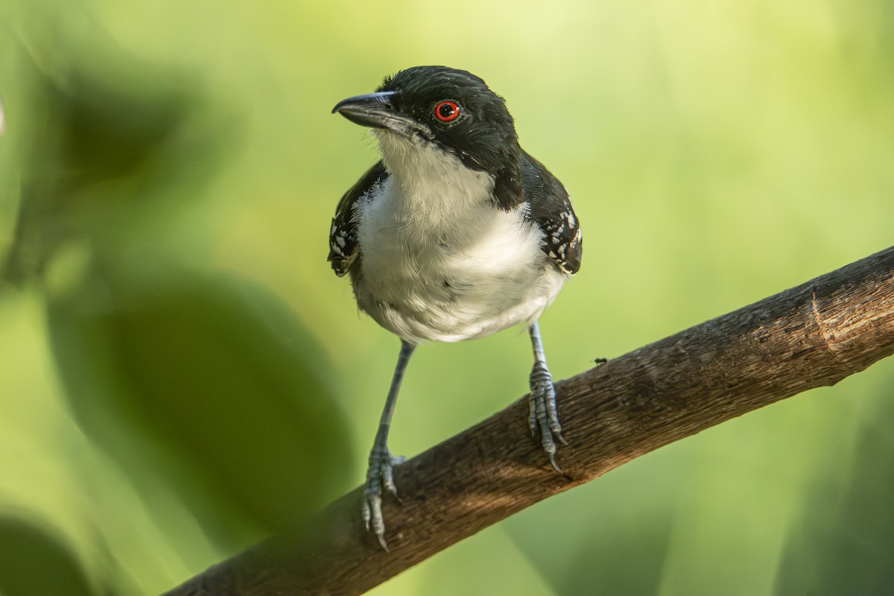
Input: Which is more close to camera, the surface at (x=525, y=101) or the bird at pixel (x=450, y=238)?
Output: The bird at pixel (x=450, y=238).
Input: Which one is closer up, the surface at (x=559, y=51) or the surface at (x=551, y=246)?
Output: The surface at (x=551, y=246).
Input: Tell me the distance from the viewpoint to the surface at (x=406, y=246). Measure in m. Roughly is fine.
Output: 0.30 m.
Input: What is the distance between the bird at pixel (x=450, y=238) and the surface at (x=551, y=246), measured point to point (m)? Roughly is fine.
Output: 0.04 m.
Input: What's the straight distance from the surface at (x=406, y=246) over to the surface at (x=559, y=51) (m)? Roughly is fine.
Output: 0.16 m.
